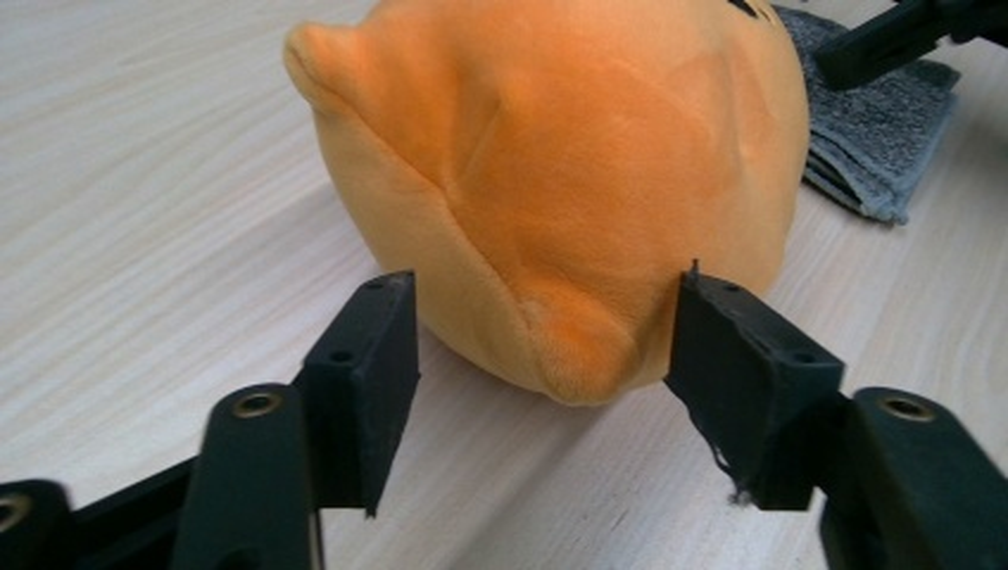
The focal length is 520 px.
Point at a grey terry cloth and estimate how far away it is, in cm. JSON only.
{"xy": [880, 122], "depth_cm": 23.9}
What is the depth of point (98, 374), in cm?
15.5
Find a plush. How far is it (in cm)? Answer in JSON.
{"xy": [564, 136], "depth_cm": 10.9}
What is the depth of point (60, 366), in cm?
15.5
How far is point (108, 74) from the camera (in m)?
0.23
